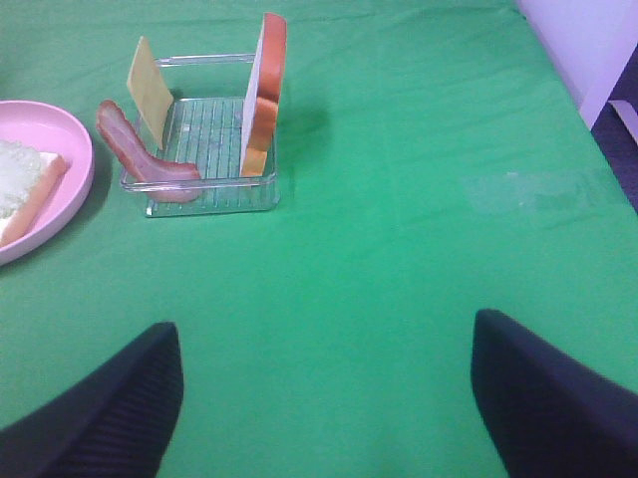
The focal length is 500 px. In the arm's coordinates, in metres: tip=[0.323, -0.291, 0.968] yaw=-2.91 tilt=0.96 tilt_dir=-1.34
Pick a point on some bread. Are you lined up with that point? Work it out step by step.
Bread: at (32, 186)
Going straight down, the gripper lands: below the picture
Offset right in the picture ≈ -0.248 m
Offset up in the picture ≈ 0.236 m
Picture right, in the arm's axes = (cos(yaw), sin(yaw)) = (cos(-2.91), sin(-2.91)) = (-0.973, -0.230)
Picture up, in the arm's axes = (-sin(yaw), cos(yaw)) = (0.230, -0.973)
Move = offset right × picture right + offset up × picture up = -0.248 × (-0.973, -0.230) + 0.236 × (0.230, -0.973) = (0.296, -0.173) m
Target = tip + move = (0.323, -0.291) + (0.296, -0.173) = (0.619, -0.464) m
Distance to move = √(0.296² + (-0.173)²) = 0.343 m
Lined up (within 0.02 m)? 0.343 ≥ 0.02, so no
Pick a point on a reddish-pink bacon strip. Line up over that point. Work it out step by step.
Reddish-pink bacon strip: at (116, 129)
Going straight down, the gripper lands: below the picture
Offset right in the picture ≈ -0.165 m
Offset up in the picture ≈ 0.260 m
Picture right, in the arm's axes = (cos(yaw), sin(yaw)) = (cos(-2.91), sin(-2.91)) = (-0.973, -0.230)
Picture up, in the arm's axes = (-sin(yaw), cos(yaw)) = (0.230, -0.973)
Move = offset right × picture right + offset up × picture up = -0.165 × (-0.973, -0.230) + 0.260 × (0.230, -0.973) = (0.220, -0.215) m
Target = tip + move = (0.323, -0.291) + (0.220, -0.215) = (0.543, -0.506) m
Distance to move = √(0.220² + (-0.215)²) = 0.308 m
Lined up to begin with (within 0.02 m)? 0.308 ≥ 0.02, so no
